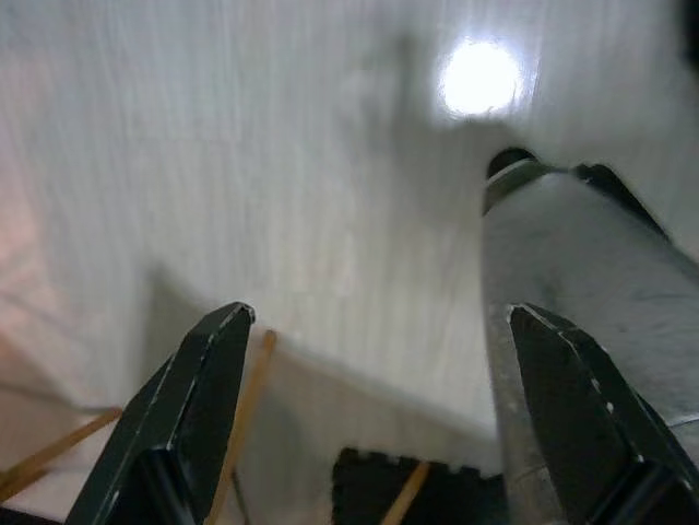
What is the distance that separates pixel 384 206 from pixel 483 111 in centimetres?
17.0

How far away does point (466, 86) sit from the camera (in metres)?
0.54

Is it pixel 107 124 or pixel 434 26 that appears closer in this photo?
pixel 434 26

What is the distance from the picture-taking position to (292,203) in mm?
640

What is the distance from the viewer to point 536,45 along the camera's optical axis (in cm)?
50.5

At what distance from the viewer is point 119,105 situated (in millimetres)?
648

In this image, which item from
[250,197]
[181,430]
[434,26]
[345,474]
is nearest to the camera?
[181,430]

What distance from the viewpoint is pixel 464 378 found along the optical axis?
67.6 centimetres

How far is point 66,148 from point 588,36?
2.472 ft

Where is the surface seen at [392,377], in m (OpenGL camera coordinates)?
(0.067, -0.190, -0.728)

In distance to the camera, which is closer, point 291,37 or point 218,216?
point 291,37

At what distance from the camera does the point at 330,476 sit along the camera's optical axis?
856mm

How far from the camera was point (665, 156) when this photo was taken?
20.59 inches

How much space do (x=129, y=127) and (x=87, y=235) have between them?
0.23 meters

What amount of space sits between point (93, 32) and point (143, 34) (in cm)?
7.9

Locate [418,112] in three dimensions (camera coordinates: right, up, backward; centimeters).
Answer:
(8.3, 18.4, -55.0)

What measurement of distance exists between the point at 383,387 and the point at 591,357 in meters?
0.68

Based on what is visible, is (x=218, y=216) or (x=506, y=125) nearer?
(x=506, y=125)

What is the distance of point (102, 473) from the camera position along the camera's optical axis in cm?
6.2

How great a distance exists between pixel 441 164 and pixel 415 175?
3.6cm

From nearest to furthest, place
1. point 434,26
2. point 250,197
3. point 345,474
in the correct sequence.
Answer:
1. point 434,26
2. point 250,197
3. point 345,474

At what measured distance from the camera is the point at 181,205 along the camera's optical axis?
702 mm

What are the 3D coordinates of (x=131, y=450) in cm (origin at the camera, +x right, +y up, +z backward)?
(-3.2, -2.8, -6.6)
